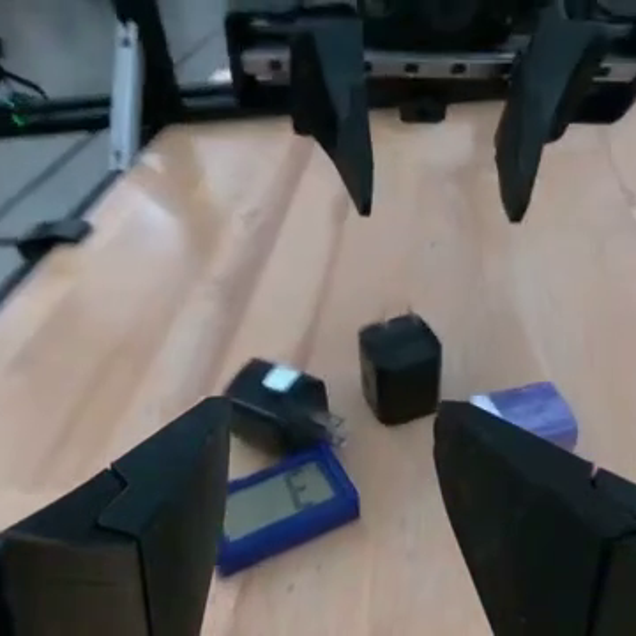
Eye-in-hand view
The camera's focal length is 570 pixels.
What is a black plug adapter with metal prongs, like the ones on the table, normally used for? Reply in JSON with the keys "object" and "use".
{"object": "black plug adapter", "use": "plugging into a wall outlet to power or charge a device"}
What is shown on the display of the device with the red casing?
The casing is blue, not red; its grey display shows dark, unclear digits.
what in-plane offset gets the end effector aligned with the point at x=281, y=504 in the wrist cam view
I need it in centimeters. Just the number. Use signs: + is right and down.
[-0.8, +9.4]
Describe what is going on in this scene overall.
A light wooden table holds a few small items, including two black plug adapters, a blue device with a grey display and a small purple object. Black gripper jaws come in from the bottom of the view, and another pair of dark pointed fingers hangs over the far side of the table. Dark frame bars run along the table's far left side.
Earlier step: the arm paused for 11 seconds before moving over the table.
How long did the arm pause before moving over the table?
The arm paused for 11 seconds.
